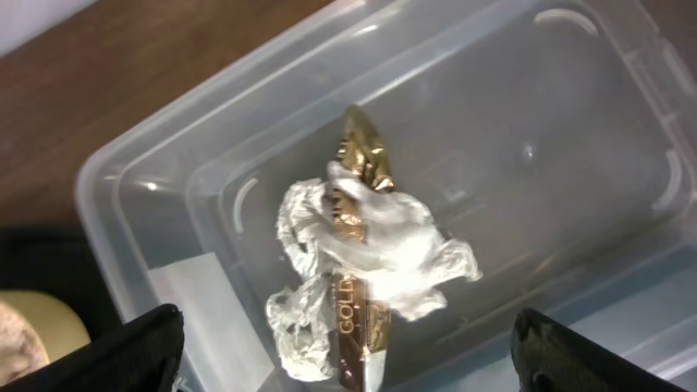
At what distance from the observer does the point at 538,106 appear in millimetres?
236

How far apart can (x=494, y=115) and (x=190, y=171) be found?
0.670 ft

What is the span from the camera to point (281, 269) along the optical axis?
24.0 cm

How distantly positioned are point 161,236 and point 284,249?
8.1 centimetres

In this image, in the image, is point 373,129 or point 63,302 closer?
point 373,129

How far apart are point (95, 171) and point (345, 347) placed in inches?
6.18

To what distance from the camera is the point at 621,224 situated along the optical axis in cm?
22.8

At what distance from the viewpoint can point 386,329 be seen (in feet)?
0.696

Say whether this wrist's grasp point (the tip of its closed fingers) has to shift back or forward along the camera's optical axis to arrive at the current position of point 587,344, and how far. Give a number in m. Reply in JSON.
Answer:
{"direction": "back", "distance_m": 0.024}

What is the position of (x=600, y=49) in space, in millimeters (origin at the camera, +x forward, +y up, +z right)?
(234, 97, 171)

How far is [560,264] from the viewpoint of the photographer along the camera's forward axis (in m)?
0.229

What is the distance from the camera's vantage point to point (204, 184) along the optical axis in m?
0.245

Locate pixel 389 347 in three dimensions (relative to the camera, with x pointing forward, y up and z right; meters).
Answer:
(0.235, -0.102, 0.029)

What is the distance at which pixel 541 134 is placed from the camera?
9.23 inches

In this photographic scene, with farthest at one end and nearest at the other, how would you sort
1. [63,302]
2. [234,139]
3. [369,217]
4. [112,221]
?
[63,302]
[234,139]
[369,217]
[112,221]

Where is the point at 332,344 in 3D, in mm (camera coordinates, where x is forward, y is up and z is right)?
(224, -95, -8)

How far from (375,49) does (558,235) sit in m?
0.173

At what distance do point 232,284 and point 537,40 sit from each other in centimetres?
26.0

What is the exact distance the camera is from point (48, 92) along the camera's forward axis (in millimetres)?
267

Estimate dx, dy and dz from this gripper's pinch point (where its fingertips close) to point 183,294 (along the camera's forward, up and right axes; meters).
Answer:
(0.080, -0.015, -0.080)

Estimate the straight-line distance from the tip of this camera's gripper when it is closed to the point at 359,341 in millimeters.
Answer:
122

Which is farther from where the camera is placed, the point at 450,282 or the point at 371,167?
the point at 450,282

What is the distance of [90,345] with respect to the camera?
6.9 cm

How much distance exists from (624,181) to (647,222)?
30 millimetres

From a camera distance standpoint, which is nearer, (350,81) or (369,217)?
(369,217)

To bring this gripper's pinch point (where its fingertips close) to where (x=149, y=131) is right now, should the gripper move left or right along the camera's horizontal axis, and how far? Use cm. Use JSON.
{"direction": "left", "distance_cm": 8.4}

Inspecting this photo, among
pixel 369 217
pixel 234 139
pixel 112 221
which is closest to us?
pixel 112 221
